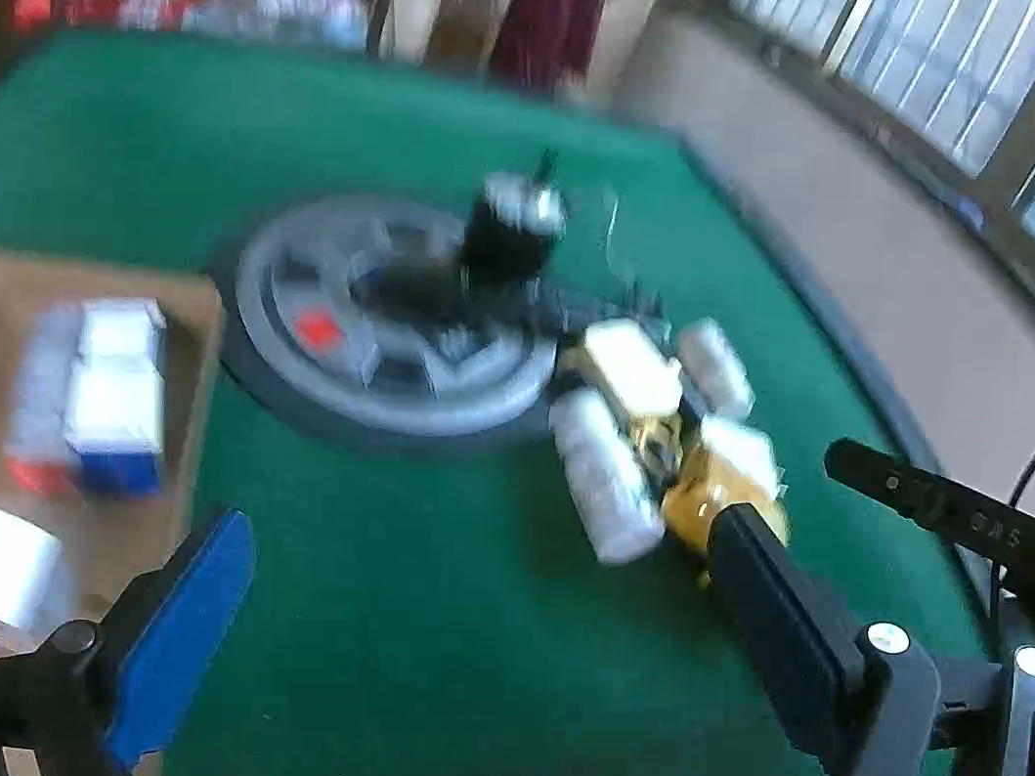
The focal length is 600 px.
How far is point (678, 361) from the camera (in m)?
0.362
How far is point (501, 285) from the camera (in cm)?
36.1
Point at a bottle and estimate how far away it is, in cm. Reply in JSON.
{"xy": [610, 492], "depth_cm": 25.8}
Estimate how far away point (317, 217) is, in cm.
37.2
